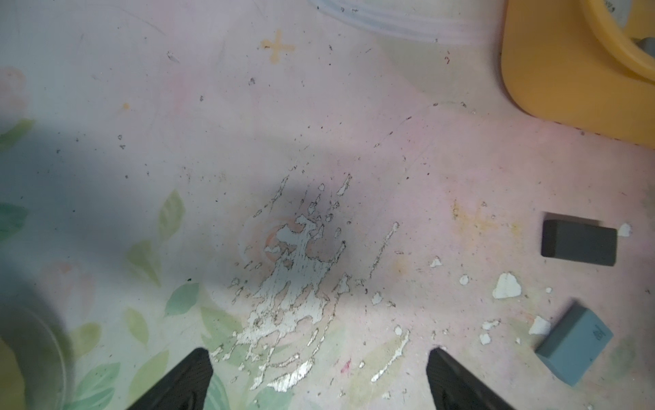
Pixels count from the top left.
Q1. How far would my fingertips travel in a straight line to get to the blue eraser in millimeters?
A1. 185

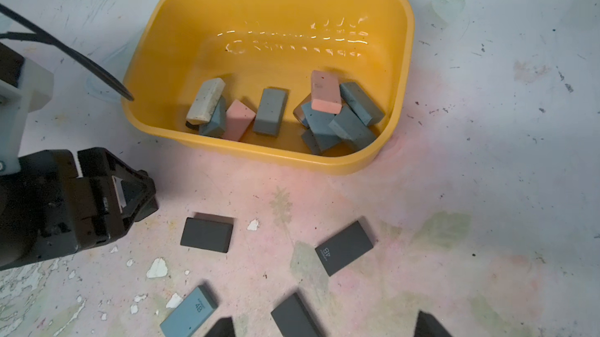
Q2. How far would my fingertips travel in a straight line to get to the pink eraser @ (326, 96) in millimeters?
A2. 180

